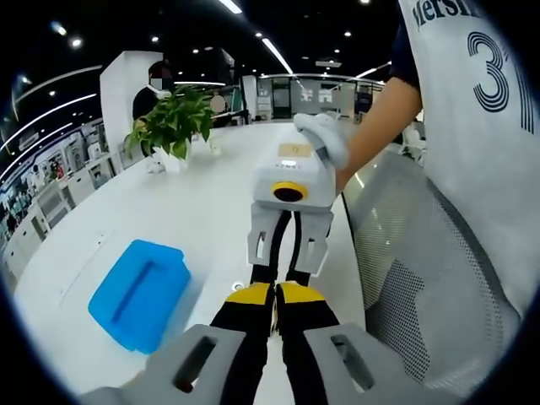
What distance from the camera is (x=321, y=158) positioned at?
0.13 meters

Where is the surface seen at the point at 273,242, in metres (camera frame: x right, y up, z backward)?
(0.001, -0.039, -0.174)

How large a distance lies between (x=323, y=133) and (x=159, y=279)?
30.8 centimetres

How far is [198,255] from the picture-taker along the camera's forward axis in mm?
283

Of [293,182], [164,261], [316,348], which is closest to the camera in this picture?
[316,348]

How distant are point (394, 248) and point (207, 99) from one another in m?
0.78

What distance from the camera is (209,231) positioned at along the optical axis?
0.34 metres

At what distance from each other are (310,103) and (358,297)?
6.04 metres

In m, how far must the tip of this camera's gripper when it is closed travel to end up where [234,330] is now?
0.06

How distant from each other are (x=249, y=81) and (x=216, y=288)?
22.040 feet

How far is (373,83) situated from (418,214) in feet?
21.12

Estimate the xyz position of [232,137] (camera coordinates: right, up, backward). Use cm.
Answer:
(-27.3, 44.6, -113.3)

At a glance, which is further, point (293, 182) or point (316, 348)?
point (293, 182)

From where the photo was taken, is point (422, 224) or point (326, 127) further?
point (422, 224)

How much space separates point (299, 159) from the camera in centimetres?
12.5

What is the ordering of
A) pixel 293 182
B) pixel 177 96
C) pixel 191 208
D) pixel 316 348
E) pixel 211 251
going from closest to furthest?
pixel 316 348, pixel 293 182, pixel 211 251, pixel 191 208, pixel 177 96

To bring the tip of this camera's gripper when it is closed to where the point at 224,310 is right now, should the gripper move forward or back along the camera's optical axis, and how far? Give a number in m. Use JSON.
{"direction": "back", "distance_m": 0.044}

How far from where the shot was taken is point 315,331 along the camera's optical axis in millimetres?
53

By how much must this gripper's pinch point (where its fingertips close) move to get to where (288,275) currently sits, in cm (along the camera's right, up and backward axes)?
(1.1, -0.9, -4.1)

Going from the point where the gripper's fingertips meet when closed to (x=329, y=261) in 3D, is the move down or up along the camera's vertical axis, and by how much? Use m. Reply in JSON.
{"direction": "down", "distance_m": 0.032}

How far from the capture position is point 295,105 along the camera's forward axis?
17.146 feet

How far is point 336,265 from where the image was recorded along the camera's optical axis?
0.25 meters

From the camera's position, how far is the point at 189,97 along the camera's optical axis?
1.803 ft

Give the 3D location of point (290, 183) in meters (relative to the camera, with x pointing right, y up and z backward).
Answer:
(0.013, 0.014, -0.126)

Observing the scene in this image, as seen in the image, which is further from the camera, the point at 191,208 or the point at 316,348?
the point at 191,208

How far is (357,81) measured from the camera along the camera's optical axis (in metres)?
4.31

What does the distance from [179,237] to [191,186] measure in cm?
24.5
